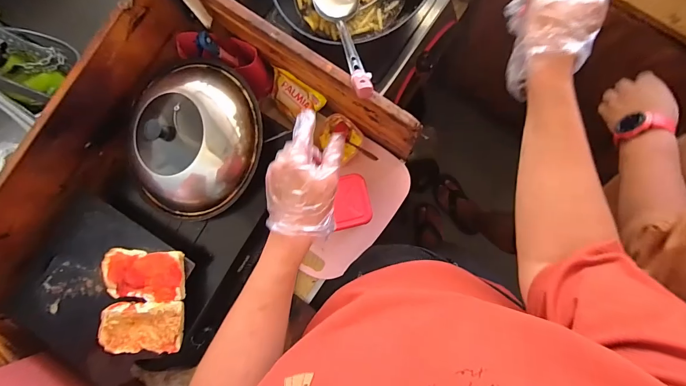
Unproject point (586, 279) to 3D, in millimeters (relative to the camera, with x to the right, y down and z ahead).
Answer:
(226, 80, 307)

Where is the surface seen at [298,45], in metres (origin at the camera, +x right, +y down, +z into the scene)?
(-0.074, -0.244, 0.550)

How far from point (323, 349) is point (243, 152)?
0.427 meters

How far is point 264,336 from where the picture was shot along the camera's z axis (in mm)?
391

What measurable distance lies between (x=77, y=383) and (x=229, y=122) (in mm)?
623

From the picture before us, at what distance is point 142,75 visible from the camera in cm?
70.7

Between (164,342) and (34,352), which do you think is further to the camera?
(34,352)

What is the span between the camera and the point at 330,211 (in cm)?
42.8

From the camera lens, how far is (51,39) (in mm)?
1550

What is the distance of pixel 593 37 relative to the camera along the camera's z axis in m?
0.375

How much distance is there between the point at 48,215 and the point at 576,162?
0.960 m

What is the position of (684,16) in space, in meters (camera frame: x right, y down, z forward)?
(0.698, -0.362, 0.678)

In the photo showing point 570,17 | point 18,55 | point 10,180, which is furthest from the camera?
point 18,55

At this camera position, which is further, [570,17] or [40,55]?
[40,55]

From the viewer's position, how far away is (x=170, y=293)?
630mm

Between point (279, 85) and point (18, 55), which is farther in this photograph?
point (18, 55)

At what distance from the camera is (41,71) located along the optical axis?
1.382m

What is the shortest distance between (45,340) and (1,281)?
0.161 meters

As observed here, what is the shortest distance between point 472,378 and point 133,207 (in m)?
0.680

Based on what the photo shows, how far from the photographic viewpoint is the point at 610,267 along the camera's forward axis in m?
0.316

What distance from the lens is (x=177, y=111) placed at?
61.5 cm

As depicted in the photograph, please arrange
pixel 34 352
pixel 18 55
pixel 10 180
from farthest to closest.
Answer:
1. pixel 18 55
2. pixel 34 352
3. pixel 10 180

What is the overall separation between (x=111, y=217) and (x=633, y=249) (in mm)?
876
